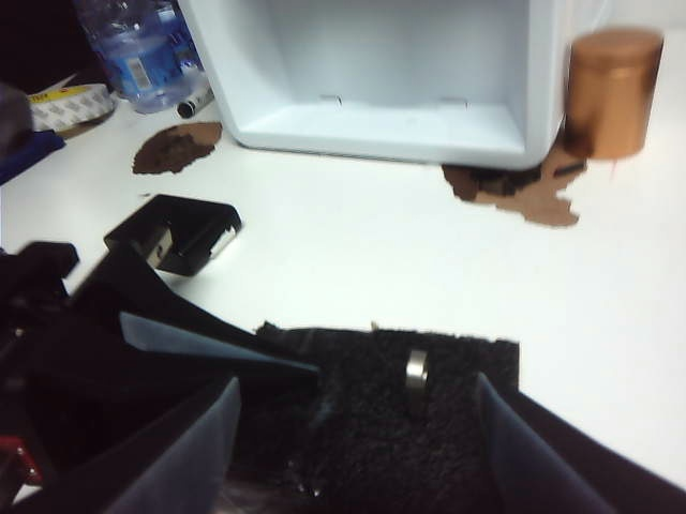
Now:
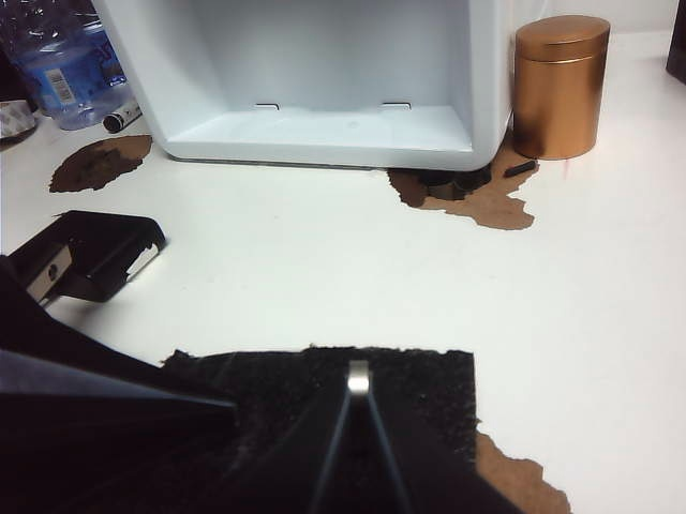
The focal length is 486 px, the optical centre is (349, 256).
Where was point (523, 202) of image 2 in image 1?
[570, 201]
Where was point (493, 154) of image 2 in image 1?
[544, 154]
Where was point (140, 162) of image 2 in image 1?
[213, 148]
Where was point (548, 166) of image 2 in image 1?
[596, 166]
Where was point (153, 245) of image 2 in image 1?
[232, 228]
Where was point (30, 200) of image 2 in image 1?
[115, 181]
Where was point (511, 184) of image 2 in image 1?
[560, 183]
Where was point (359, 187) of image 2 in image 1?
[415, 181]
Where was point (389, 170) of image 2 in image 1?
[444, 166]
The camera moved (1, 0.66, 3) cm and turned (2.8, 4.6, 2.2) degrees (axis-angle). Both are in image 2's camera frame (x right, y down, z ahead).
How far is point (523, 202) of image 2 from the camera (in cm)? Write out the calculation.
Same point in image 1: (570, 201)
Lens distortion: small
With the camera's turn undone = (570, 201) rotated by (-2.8, -4.6, -2.2) degrees = (522, 219)
Parallax in y = 219 - 202 = 17 px
Pixels from centre = 219 - 256 = -37 px
Depth = (focal length · move down - pixels from centre · move ahead) / parallax = (486 · 0.66 - (-37) · 3) / 17 = (320.76 - (-111)) / 17 = 431.76 / 17 = 25.4 cm
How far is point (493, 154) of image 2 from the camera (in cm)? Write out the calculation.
Same point in image 1: (544, 154)
Lens distortion: small
With the camera's turn undone = (544, 154) rotated by (-2.8, -4.6, -2.2) degrees = (495, 175)
Parallax in y = 175 - 154 = 21 px
Pixels from centre = 175 - 256 = -81 px
Depth = (focal length · move down - pixels from centre · move ahead) / parallax = (486 · 0.66 - (-81) · 3) / 21 = (320.76 - (-243)) / 21 = 563.76 / 21 = 26.8 cm
